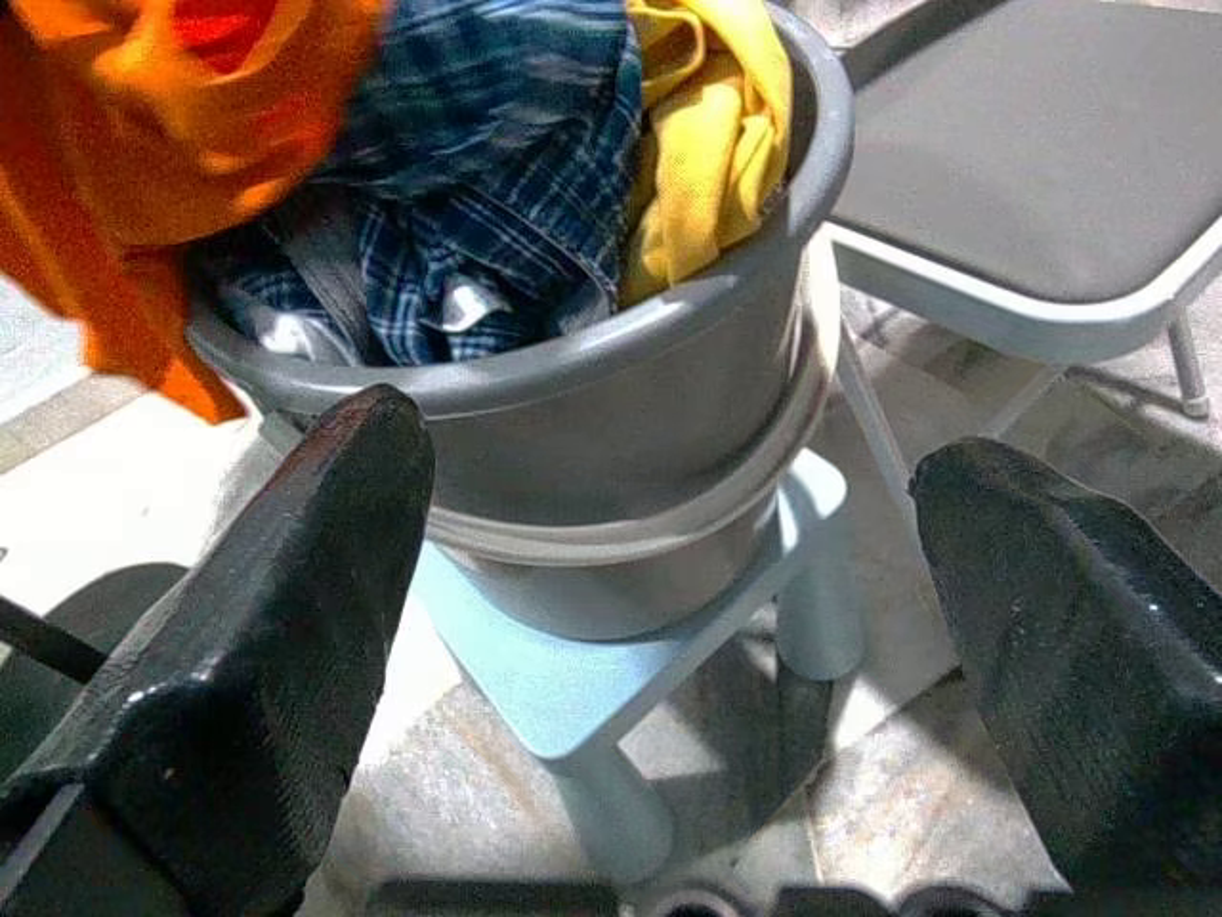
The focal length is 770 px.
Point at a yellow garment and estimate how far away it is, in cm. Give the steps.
Location: (697, 113)
Edge pixels: (640, 151), (787, 155)
Size in pixels = √((787 - 640)² + (155 - 151)²) = 147 px
Actual size ≈ 5.1 cm
Depth = focal length × actual size / size in pixels = 770 × 5.1 / 147 = 26.7 cm
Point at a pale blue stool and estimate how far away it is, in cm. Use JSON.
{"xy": [611, 667], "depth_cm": 53.1}
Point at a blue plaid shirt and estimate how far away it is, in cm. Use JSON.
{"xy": [495, 172], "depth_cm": 26.0}
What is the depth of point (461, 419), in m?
0.274
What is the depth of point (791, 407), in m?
0.385
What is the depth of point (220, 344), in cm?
28.3
